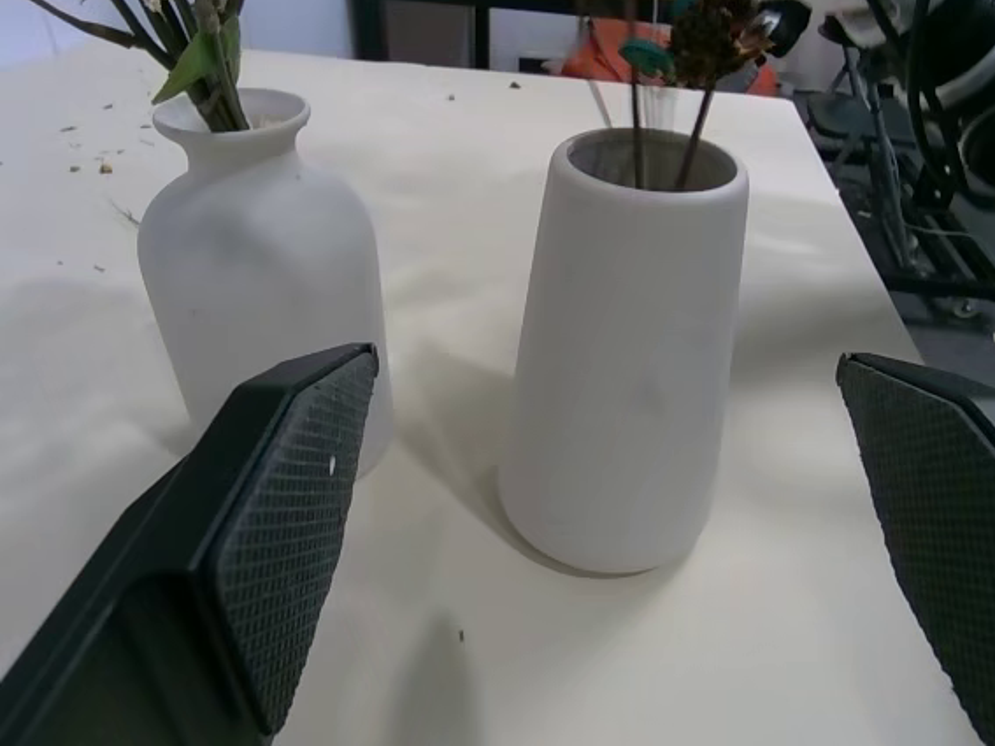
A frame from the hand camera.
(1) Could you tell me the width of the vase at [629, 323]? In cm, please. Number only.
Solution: 6.5
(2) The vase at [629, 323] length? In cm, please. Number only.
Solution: 14.4
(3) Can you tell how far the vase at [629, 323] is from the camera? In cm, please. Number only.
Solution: 19.3
